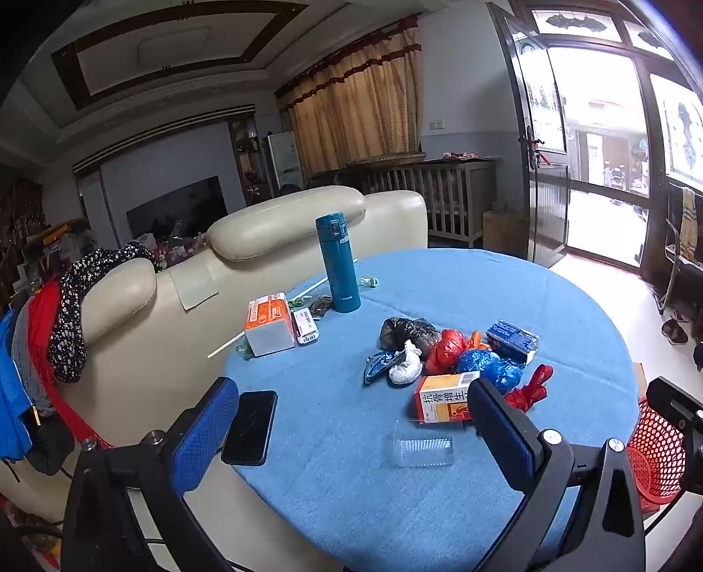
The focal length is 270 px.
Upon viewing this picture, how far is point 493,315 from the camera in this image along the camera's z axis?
50.9 cm

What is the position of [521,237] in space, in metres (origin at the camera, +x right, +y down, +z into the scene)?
(1.180, -0.444, 1.566)

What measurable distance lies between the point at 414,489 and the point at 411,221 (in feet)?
3.246

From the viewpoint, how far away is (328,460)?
309mm

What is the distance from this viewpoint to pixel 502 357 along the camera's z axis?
0.394m

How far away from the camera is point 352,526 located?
0.223 meters

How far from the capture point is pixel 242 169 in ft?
13.233

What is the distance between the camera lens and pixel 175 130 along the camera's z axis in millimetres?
2943

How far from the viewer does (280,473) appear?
0.972ft

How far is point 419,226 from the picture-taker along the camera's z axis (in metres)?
1.101

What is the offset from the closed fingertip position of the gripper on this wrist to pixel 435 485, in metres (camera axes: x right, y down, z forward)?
(0.099, 0.179, 0.120)

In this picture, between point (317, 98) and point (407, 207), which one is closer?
point (407, 207)

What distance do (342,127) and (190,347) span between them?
369.0 cm

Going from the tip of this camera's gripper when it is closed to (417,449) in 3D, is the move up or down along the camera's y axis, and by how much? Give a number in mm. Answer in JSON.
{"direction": "down", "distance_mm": 154}

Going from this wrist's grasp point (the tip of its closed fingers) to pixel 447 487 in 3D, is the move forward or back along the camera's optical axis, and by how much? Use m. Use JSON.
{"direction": "forward", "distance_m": 0.114}

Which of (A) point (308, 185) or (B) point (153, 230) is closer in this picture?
(B) point (153, 230)

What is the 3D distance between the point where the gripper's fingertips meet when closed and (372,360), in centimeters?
31.9

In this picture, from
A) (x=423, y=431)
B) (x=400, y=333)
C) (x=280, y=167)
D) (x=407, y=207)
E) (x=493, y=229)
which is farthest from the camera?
(x=280, y=167)

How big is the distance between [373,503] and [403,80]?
11.135ft

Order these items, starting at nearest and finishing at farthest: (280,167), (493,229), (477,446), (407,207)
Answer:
(477,446) → (407,207) → (493,229) → (280,167)

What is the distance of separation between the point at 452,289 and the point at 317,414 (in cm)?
43.9

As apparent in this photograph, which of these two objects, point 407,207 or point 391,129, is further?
point 391,129

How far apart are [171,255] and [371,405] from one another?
287.6 cm

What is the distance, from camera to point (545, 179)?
138.7 centimetres

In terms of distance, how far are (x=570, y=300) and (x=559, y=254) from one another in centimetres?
199.1

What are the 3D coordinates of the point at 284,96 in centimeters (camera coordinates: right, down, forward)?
(-119.1, -365.5, 368.0)

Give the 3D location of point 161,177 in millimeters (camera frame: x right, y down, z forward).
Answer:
(-2944, -1939, 3097)
